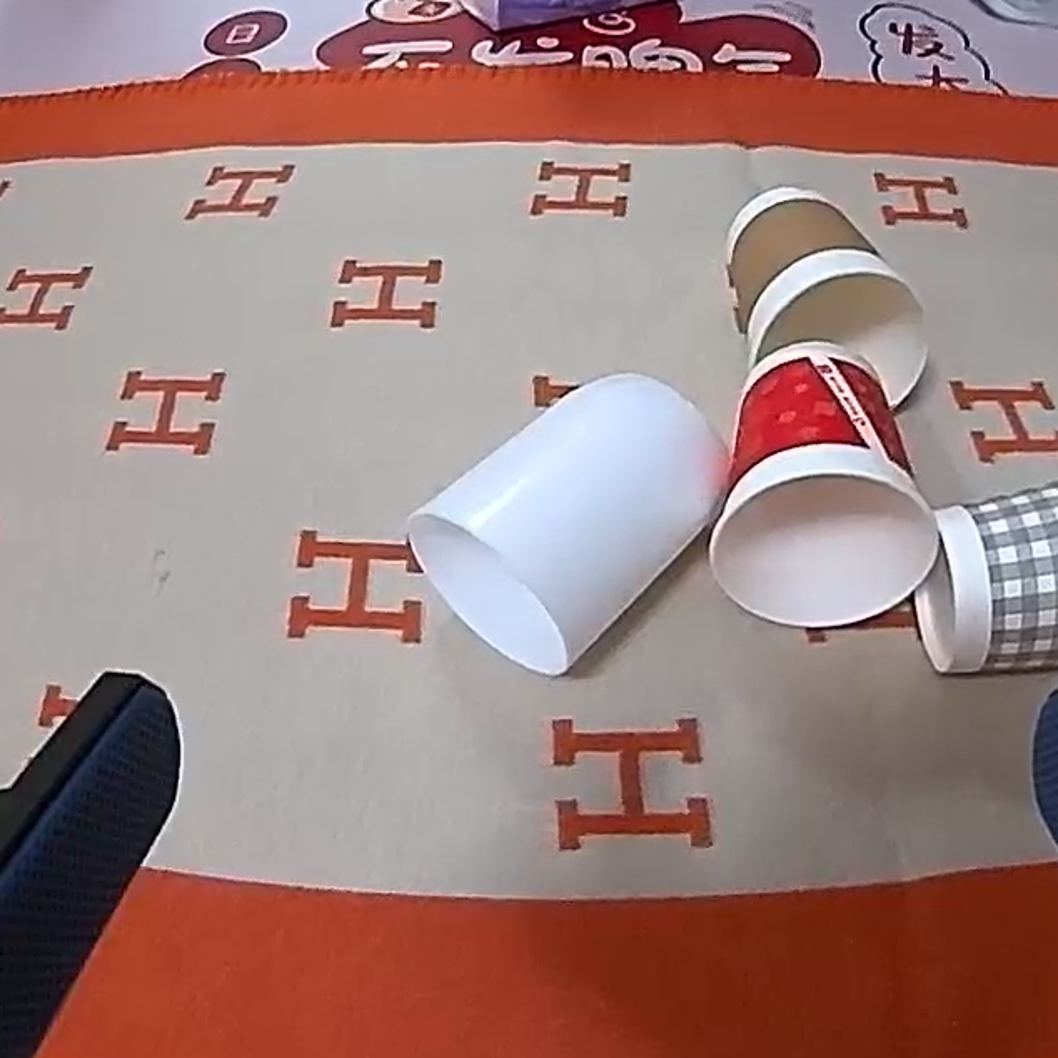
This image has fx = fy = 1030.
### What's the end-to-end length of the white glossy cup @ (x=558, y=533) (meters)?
0.102m or so.

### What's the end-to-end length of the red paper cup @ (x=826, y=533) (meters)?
0.092m or so.

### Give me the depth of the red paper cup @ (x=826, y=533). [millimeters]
Estimated at 311mm.

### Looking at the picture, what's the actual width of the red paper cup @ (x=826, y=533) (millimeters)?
Roughly 62mm.

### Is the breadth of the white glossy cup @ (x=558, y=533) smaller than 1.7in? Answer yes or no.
no

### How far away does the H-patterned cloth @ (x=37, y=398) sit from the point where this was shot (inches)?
It's 15.4in away.

